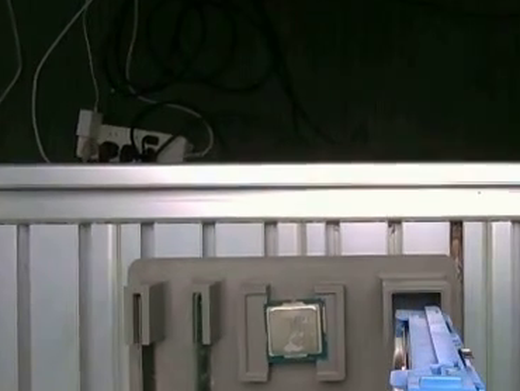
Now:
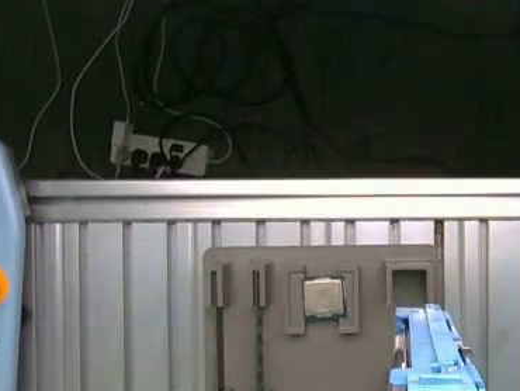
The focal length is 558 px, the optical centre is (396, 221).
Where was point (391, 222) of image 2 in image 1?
[390, 224]
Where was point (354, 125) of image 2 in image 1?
[349, 115]
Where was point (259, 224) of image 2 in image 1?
[207, 226]
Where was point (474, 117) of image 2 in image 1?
[483, 106]
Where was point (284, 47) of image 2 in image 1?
[271, 27]
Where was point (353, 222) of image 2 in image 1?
[337, 224]
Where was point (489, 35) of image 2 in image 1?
[500, 15]
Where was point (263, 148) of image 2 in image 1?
[247, 140]
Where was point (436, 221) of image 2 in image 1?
[452, 222]
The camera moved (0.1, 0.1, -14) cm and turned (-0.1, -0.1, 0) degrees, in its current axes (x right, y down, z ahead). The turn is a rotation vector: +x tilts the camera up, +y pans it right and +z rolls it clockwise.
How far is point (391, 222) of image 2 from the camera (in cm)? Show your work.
Match in image 1: (390, 224)
Lens distortion: small
Corrected for the turn = (390, 224) rotated by (0.1, 0.1, 0) degrees = (391, 223)
Disparity in y = 223 - 222 = 1 px, too small to triangulate
Estimated depth: about 50.1 cm
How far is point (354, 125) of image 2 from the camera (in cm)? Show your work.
Match in image 1: (349, 115)
Lens distortion: small
Corrected for the turn = (349, 115) rotated by (0.1, 0.1, 0) degrees = (350, 114)
Disparity in y = 114 - 125 = -11 px
Pixels from centre = 114 - 221 = -107 px
Depth = (focal length * move down - pixels from centre * move ahead) / disparity = (558 * 0.1 - (-107) * (-14)) / (-11) = (55.8 - 1498) / (-11) = -1442.2 / (-11) = 131.1 cm
